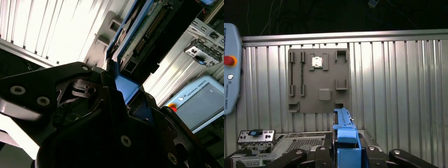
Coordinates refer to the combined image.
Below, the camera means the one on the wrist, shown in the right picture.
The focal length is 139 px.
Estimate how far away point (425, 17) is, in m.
1.332
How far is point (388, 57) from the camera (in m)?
0.481
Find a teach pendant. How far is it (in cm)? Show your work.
Pixel: (230, 70)
Edges: (233, 24), (233, 110)
Apparent size = 110 − 24 = 86 px
Real size ≈ 27.9 cm
Depth = focal length × real size / apparent size = 139 × 27.9 / 86 = 45.1 cm
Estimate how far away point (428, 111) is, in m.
0.480
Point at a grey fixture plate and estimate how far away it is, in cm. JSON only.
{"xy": [318, 84], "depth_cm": 46.8}
